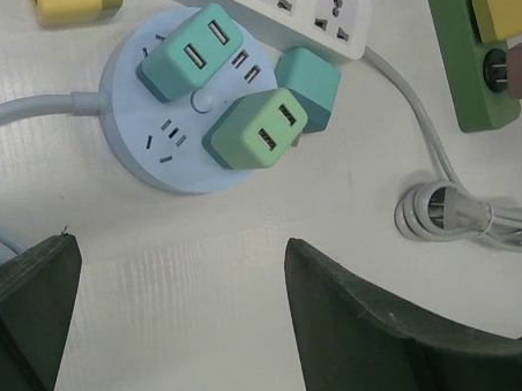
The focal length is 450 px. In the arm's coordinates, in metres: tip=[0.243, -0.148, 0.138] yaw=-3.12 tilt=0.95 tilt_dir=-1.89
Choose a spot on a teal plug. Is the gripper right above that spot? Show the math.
Teal plug: pixel (181, 66)
Where the gripper would land: (96, 218)
Gap right in the image ~ 0.023 m
Gap up in the image ~ 0.074 m
Image right, in the arm's axes = (cos(yaw), sin(yaw)) = (cos(-3.12), sin(-3.12)) = (-1.000, -0.022)
Image up, in the arm's axes = (-sin(yaw), cos(yaw)) = (0.022, -1.000)
Move = gap right * image right + gap up * image up = 0.023 * (-1.000, -0.022) + 0.074 * (0.022, -1.000) = (-0.021, -0.075) m
Target = tip + move = (0.243, -0.148) + (-0.021, -0.075) = (0.222, -0.223) m
Distance to move = sqrt((-0.021)**2 + (-0.075)**2) = 0.078 m
Lined up (within 0.02 m)? 0.078 >= 0.02, so no
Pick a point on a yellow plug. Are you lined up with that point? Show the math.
Yellow plug: pixel (517, 6)
Where the gripper would land: (96, 218)
Gap right in the image ~ 0.291 m
Gap up in the image ~ 0.153 m
Image right, in the arm's axes = (cos(yaw), sin(yaw)) = (cos(-3.12), sin(-3.12)) = (-1.000, -0.022)
Image up, in the arm's axes = (-sin(yaw), cos(yaw)) = (0.022, -1.000)
Move = gap right * image right + gap up * image up = 0.291 * (-1.000, -0.022) + 0.153 * (0.022, -1.000) = (-0.288, -0.159) m
Target = tip + move = (0.243, -0.148) + (-0.288, -0.159) = (-0.045, -0.307) m
Distance to move = sqrt((-0.288)**2 + (-0.159)**2) = 0.329 m
Lined up (within 0.02 m)? 0.329 >= 0.02, so no
